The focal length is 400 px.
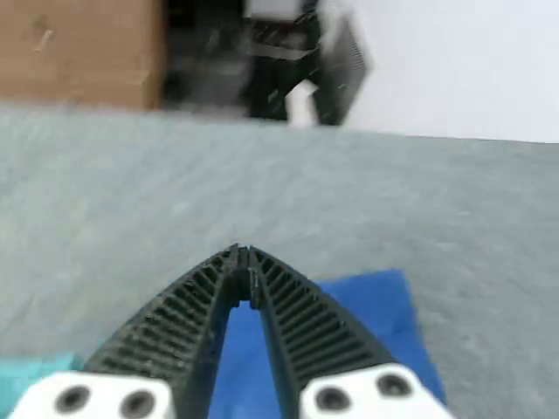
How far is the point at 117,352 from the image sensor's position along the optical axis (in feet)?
0.28

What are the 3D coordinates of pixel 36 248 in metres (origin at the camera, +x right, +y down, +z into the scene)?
(-0.194, 0.036, 0.324)

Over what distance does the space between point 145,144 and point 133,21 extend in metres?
0.68

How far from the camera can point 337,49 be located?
1089mm

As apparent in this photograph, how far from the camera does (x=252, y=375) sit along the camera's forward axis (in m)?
0.28

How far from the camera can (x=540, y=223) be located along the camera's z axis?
0.40 metres

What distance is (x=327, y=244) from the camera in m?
0.36

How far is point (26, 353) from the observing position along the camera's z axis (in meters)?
0.28

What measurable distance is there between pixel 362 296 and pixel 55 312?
234 mm

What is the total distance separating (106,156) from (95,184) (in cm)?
3.3

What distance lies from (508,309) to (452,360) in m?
0.07

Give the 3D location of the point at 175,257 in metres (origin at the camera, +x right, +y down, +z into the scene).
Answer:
(-0.084, 0.045, 0.333)

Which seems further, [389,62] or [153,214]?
[389,62]

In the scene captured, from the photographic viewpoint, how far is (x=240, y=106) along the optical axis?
130.2 cm

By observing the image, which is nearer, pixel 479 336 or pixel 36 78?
pixel 479 336

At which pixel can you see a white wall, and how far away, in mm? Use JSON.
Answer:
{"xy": [463, 61], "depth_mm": 643}

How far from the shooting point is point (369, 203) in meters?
0.39

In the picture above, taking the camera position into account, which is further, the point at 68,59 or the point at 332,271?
the point at 68,59
